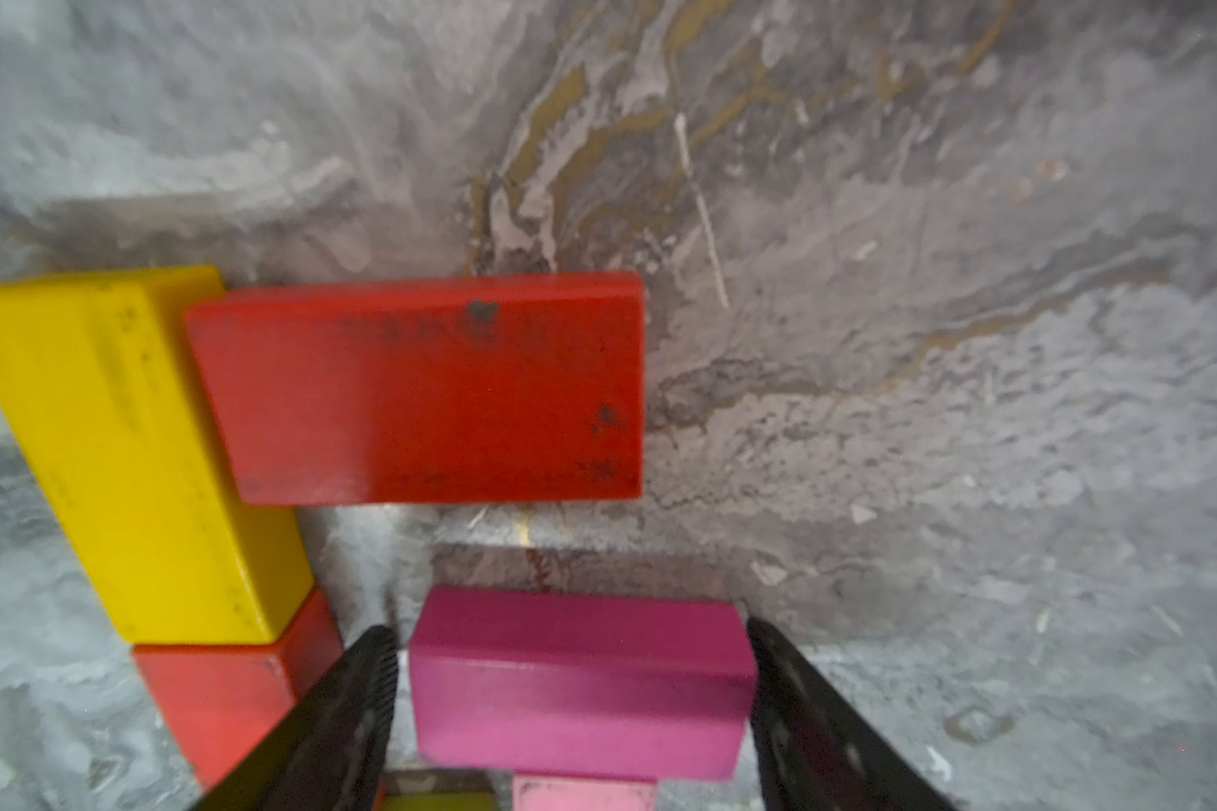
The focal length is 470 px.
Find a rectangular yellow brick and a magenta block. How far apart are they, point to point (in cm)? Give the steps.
Rectangular yellow brick: pixel (196, 564), depth ≈ 7.7 cm
Magenta block: pixel (555, 684), depth ≈ 8.1 cm
Gap in the image plane ≈ 6.2 cm
Depth gap = 8.1 − 7.7 = 0.4 cm
Distance = √(gap in the image plane² + depth gap²) = √(6.2² + 0.4²) = 6.2 cm
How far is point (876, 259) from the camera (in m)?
0.070
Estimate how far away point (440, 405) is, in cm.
6.5
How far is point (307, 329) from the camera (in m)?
0.062
